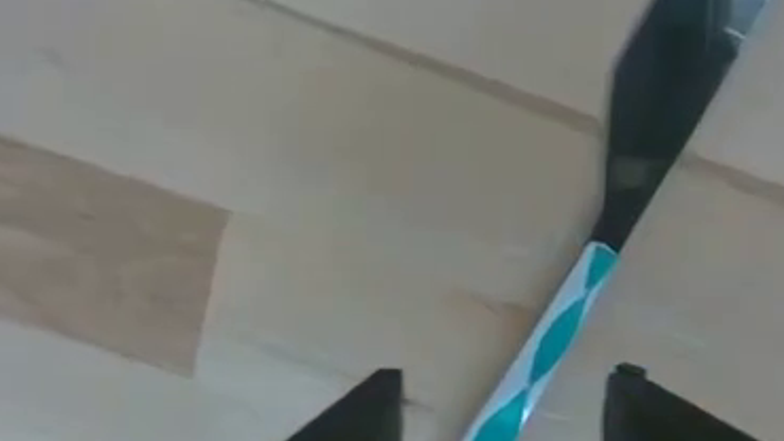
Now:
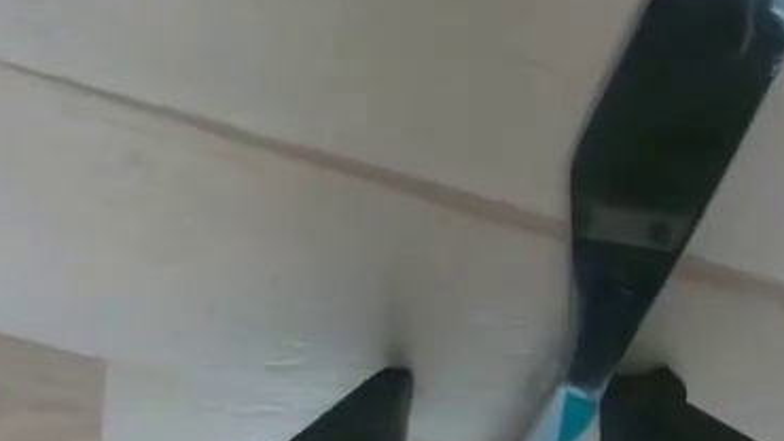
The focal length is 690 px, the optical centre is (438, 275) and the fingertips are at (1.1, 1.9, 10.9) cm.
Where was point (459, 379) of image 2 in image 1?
[504, 237]
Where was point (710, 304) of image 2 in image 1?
[699, 188]
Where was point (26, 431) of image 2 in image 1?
[154, 272]
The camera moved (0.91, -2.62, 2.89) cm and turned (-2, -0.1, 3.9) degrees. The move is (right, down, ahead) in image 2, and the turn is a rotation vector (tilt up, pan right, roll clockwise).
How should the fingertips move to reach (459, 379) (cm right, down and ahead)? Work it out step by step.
Same point in image 1: (504, 237)
Lens distortion: small
Corrected for the turn = (504, 237) rotated by (2, 0.1, -3.9) degrees = (502, 208)
Disparity in y = 208 - 379 = -171 px
Pixels from centre = 208 - 275 = -67 px
Depth = (focal length × move down - pixels from centre × move ahead) / disparity = (690 × (-2.62) - (-67) × 2.89) / (-171) = (-1807.8 - (-193.63)) / (-171) = -1614.17 / (-171) = 9.4 cm
Right of the camera = (x - centre x) × depth / focal length = (459 - 438) × 9.4 / 690 = 0.3 cm
Down from the camera = (y - centre y) × depth / focal length = (379 - 275) × 9.4 / 690 = 1.4 cm
From the fingertips = (right, down, depth) - fingertips = (0.3, 1.4, 9.4) - (1.1, 1.9, 10.9) = (-0.8, -0.5, -1.5) cm
Between the fingers? yes
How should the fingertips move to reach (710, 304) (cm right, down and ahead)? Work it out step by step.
Same point in image 1: (699, 188)
Lens distortion: small
Corrected for the turn = (699, 188) rotated by (2, 0.1, -3.9) degrees = (694, 146)
Disparity in y = 146 - 304 = -158 px
Pixels from centre = 146 - 275 = -129 px
Depth = (focal length × move down - pixels from centre × move ahead) / disparity = (690 × (-2.62) - (-129) × 2.89) / (-158) = (-1807.8 - (-372.81)) / (-158) = -1434.99 / (-158) = 9.1 cm
Right of the camera = (x - centre x) × depth / focal length = (710 - 438) × 9.1 / 690 = 3.6 cm
Down from the camera = (y - centre y) × depth / focal length = (304 - 275) × 9.1 / 690 = 0.4 cm
From the fingertips = (right, down, depth) - fingertips = (3.6, 0.4, 9.1) - (1.1, 1.9, 10.9) = (2.5, -1.5, -1.8) cm
Between the fingers? no
